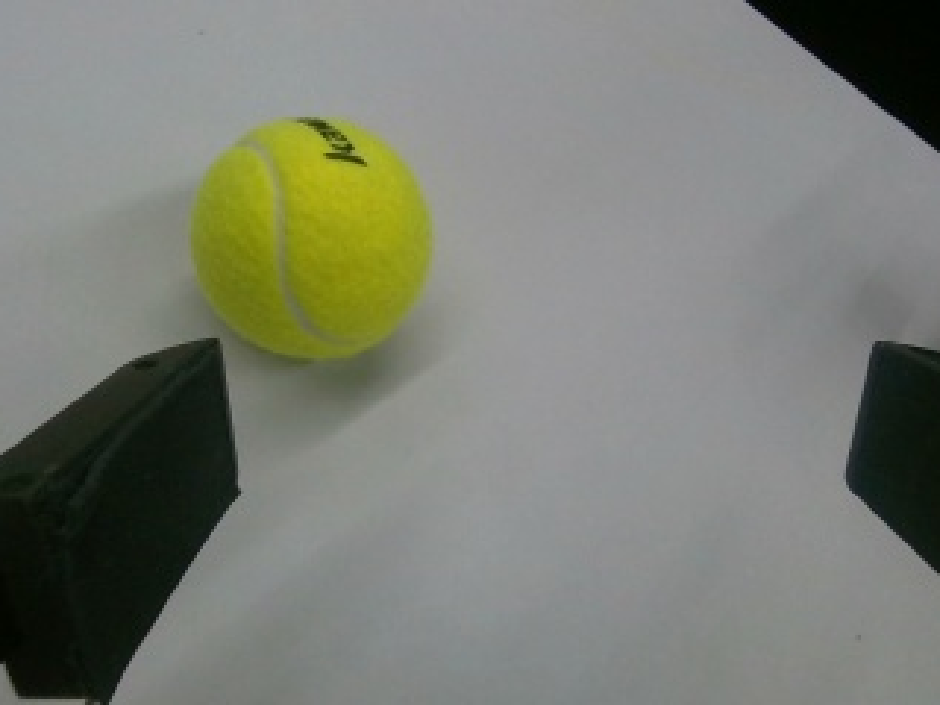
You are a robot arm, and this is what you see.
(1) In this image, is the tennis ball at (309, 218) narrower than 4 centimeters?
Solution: No.
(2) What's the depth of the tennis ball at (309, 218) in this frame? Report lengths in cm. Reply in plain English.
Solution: The tennis ball at (309, 218) lies at roughly 15.2 centimeters from the camera.
